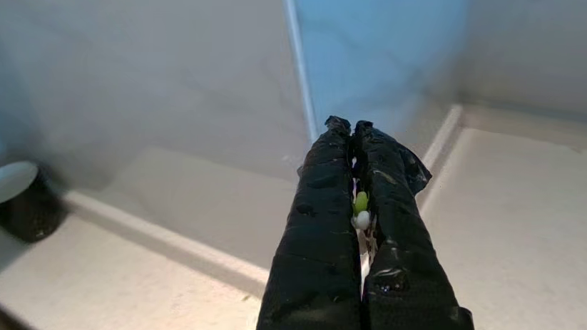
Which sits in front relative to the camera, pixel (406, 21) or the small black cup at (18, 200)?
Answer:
pixel (406, 21)
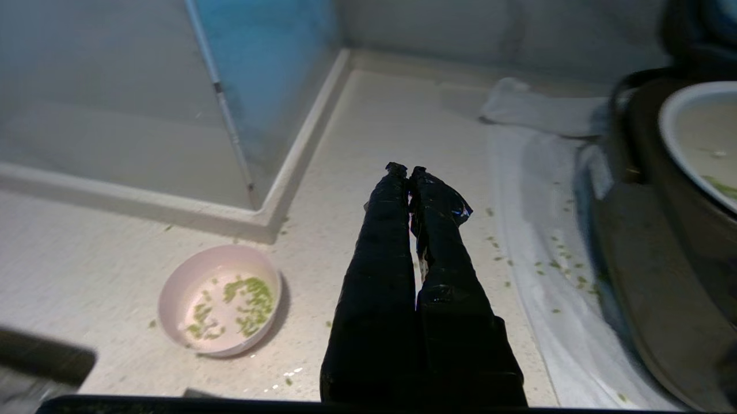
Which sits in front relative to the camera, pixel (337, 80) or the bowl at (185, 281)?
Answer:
bowl at (185, 281)
